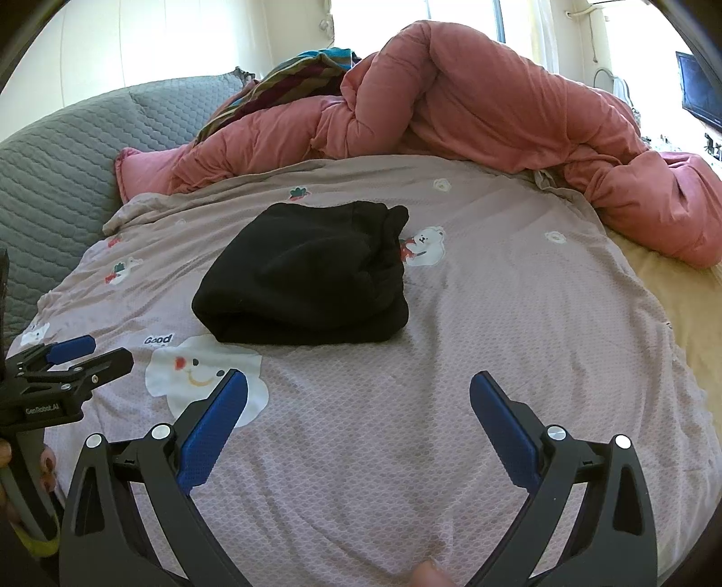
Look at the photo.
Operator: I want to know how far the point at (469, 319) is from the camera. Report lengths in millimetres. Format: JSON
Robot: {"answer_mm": 233}
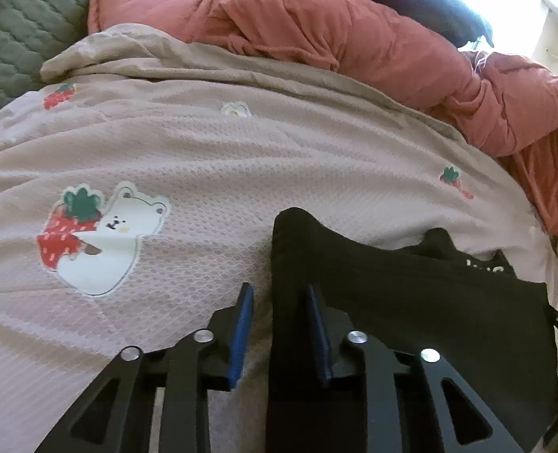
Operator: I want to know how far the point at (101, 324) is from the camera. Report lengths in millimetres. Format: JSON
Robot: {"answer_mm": 94}
